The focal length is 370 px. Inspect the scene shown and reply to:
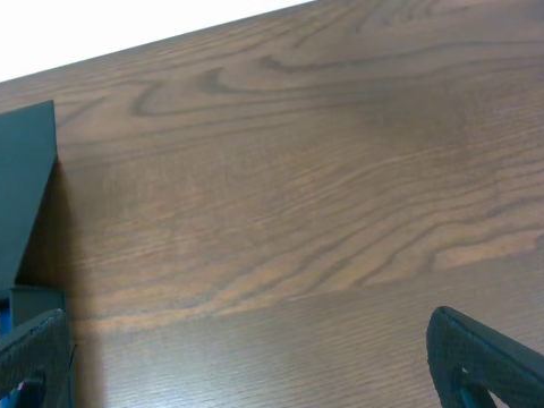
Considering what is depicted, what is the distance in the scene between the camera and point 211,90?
440mm

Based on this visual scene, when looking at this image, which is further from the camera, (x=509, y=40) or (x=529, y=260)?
(x=509, y=40)

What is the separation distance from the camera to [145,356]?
36.6 centimetres

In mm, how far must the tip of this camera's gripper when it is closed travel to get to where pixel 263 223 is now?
300

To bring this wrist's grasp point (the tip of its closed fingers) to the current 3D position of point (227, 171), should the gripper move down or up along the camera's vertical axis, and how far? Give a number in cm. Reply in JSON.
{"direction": "up", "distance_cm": 7.1}

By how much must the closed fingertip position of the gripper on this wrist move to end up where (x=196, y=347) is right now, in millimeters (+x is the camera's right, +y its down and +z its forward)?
(-69, 110, 271)

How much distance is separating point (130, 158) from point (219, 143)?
107mm

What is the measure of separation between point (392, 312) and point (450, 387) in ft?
0.976

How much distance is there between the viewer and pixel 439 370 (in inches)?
3.56

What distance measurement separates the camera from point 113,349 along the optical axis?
0.370 m

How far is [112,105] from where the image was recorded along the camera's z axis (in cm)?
44.3

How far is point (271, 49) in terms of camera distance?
0.448 metres

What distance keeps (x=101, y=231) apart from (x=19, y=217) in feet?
0.273

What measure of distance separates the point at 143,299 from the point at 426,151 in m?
0.340

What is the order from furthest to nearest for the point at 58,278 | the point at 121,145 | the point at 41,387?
the point at 121,145 > the point at 58,278 > the point at 41,387

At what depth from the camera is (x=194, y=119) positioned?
1.413 feet

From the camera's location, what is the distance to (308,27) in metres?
0.453

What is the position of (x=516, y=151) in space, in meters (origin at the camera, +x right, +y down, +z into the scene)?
(0.252, -0.055, 0.398)

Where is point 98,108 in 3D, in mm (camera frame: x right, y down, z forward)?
(-218, -120, 444)

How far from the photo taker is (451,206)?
38.8 centimetres

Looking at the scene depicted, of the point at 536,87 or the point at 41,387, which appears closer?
the point at 41,387

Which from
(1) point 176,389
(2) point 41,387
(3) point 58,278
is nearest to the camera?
(2) point 41,387

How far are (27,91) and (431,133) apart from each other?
1.644 feet

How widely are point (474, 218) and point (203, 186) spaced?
0.927 feet

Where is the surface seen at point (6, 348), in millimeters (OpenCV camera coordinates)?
(-55, 30, 71)

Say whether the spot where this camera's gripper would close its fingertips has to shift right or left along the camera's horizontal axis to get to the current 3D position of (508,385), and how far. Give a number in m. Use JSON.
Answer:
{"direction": "right", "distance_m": 0.048}

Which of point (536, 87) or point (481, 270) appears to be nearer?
point (481, 270)
